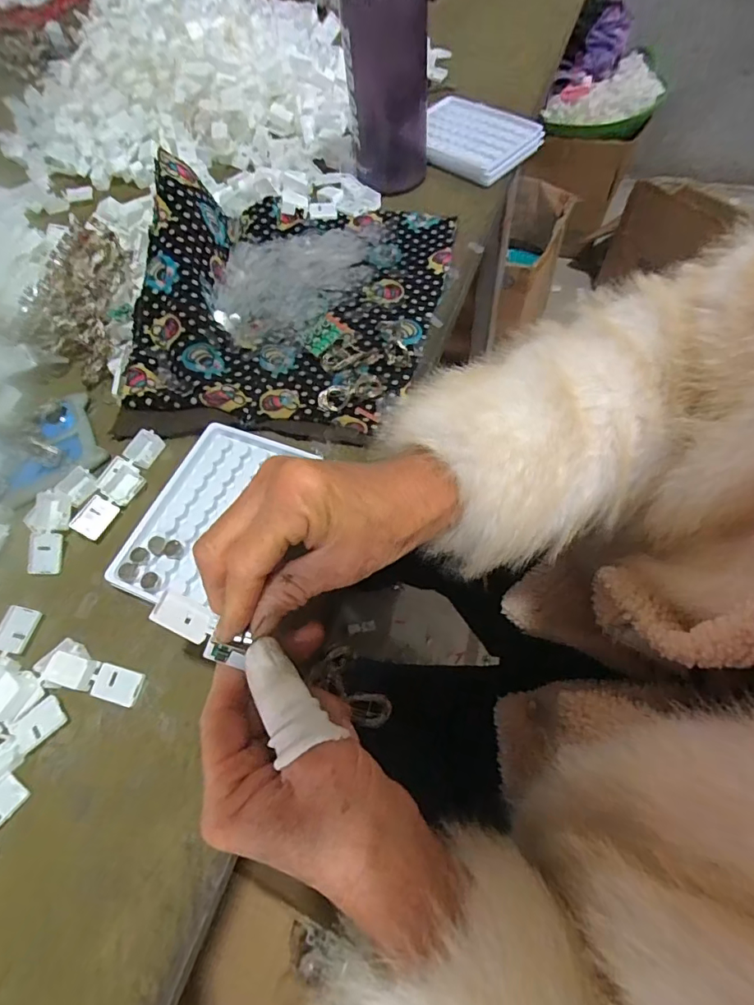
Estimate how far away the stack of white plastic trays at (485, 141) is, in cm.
52.1
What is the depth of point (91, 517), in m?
0.337
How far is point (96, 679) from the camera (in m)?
0.282
